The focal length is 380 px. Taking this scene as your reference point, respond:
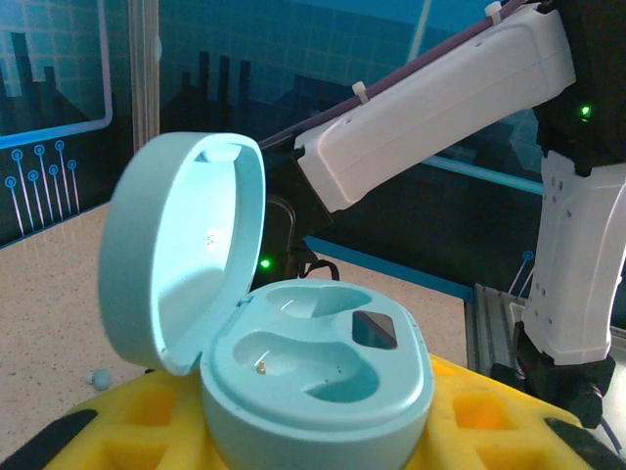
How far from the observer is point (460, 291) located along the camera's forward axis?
2.341 feet

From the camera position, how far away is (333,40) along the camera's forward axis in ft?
2.08

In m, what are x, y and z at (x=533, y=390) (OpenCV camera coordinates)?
(0.229, 0.161, 0.391)

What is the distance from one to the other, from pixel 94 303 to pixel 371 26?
1.914ft

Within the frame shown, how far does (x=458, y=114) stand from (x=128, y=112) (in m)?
0.72

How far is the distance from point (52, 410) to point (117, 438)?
40.7 cm

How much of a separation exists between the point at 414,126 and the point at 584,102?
0.10 meters

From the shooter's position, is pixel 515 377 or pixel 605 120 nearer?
pixel 605 120

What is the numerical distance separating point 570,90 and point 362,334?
25.5cm

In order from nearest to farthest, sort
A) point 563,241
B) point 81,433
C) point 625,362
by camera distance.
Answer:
1. point 81,433
2. point 563,241
3. point 625,362

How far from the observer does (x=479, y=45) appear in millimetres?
231

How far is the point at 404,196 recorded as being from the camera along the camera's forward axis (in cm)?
69.7

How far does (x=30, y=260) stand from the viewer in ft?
1.84

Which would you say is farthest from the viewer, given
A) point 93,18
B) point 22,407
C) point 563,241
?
point 93,18

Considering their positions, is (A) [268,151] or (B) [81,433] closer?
(B) [81,433]

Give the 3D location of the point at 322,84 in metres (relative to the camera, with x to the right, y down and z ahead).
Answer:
(0.016, -0.262, 0.666)

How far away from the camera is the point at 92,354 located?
0.44m

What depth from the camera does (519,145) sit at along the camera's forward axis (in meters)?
0.61

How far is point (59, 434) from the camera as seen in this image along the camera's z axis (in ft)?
0.20

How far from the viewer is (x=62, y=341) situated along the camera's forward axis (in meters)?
0.45

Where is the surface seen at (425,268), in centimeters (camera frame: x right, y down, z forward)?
(21.9, 6.7, 73.7)

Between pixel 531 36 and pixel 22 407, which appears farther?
pixel 22 407

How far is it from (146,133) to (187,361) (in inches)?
32.55
